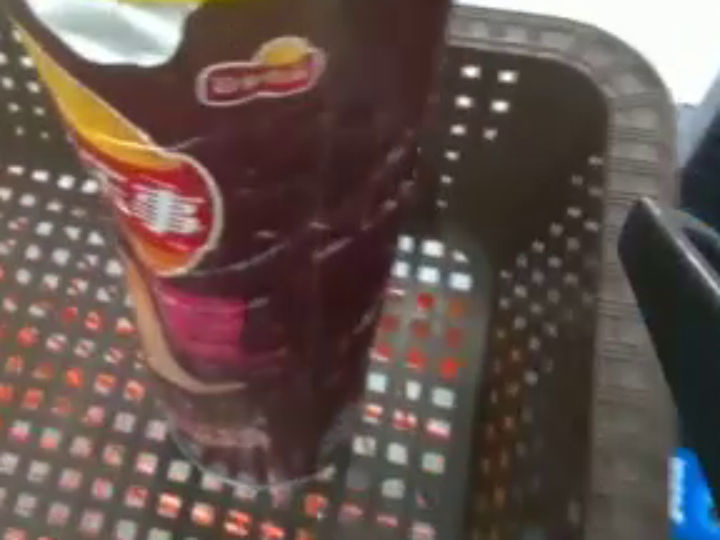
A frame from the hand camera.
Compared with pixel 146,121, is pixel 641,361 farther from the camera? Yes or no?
Yes.

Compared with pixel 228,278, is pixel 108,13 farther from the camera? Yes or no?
No.

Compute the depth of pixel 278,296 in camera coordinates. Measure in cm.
About 13.9 centimeters.

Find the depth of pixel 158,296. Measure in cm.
About 14.2 centimeters.

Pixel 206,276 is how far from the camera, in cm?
About 13.1 centimeters.

